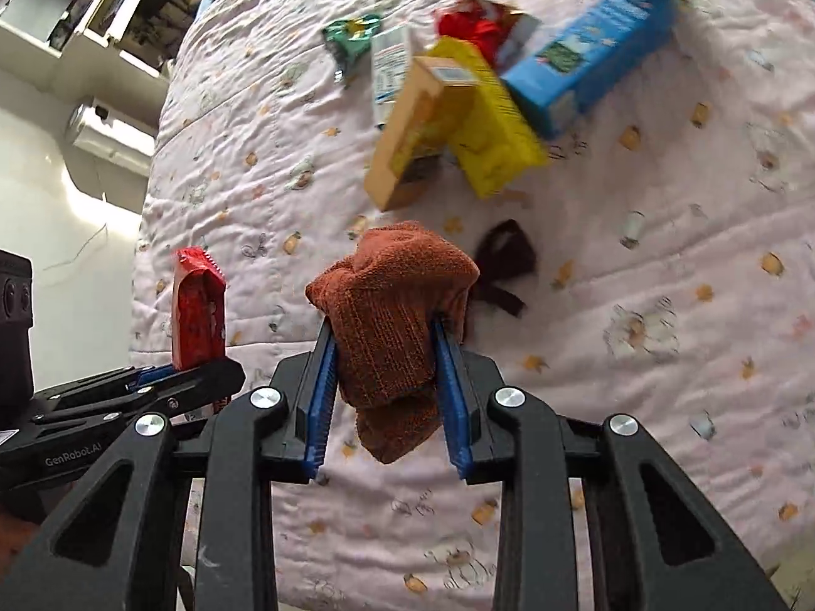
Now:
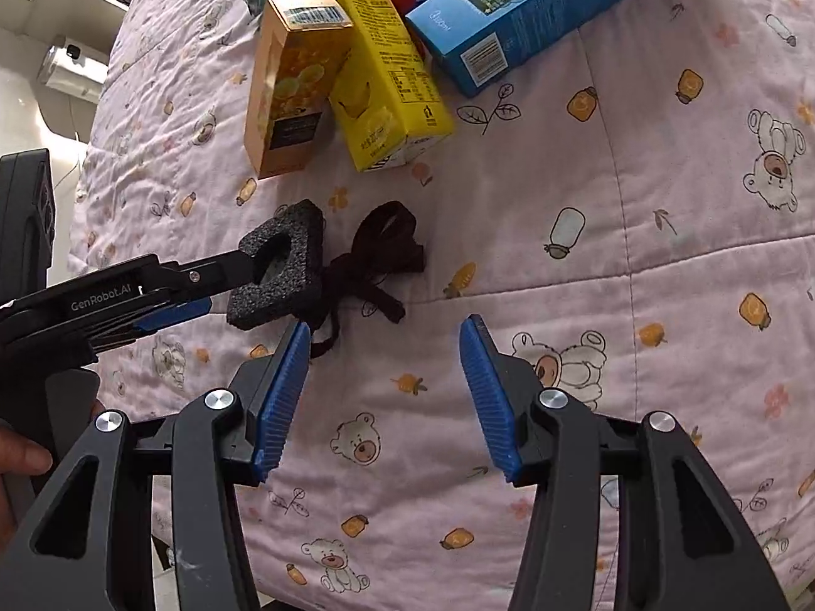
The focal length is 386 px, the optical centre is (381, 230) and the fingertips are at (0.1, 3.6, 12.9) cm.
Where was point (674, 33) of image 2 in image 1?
[685, 78]
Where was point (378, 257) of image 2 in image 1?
[495, 266]
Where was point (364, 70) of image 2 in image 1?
[484, 119]
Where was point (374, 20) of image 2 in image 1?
[485, 80]
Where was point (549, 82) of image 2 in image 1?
[605, 123]
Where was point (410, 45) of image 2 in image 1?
[510, 100]
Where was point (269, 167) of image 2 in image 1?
[392, 202]
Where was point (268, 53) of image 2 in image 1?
[412, 105]
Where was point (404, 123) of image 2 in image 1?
[523, 158]
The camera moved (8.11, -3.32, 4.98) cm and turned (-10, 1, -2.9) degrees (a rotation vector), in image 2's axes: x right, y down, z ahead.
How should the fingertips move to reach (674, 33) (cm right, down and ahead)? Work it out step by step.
Match in image 1: (685, 78)
Lens distortion: too large to triangulate
Estimated depth ≈ 16.0 cm
Right of the camera ≈ 17.8 cm
Down from the camera ≈ -12.0 cm
Offset = (right, down, depth) − fingertips = (17.8, -12.0, 16.0) − (0.1, 3.6, 12.9) = (17.7, -15.6, 3.1) cm
Between the fingers? no
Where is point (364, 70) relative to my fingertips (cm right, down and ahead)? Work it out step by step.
Match in image 1: (484, 119)
Lens distortion: too large to triangulate
Estimated depth ≈ 18.5 cm
Right of the camera ≈ -0.9 cm
Down from the camera ≈ -8.2 cm
Offset = (right, down, depth) − fingertips = (-0.9, -8.2, 18.5) − (0.1, 3.6, 12.9) = (-1.0, -11.8, 5.6) cm
Between the fingers? no
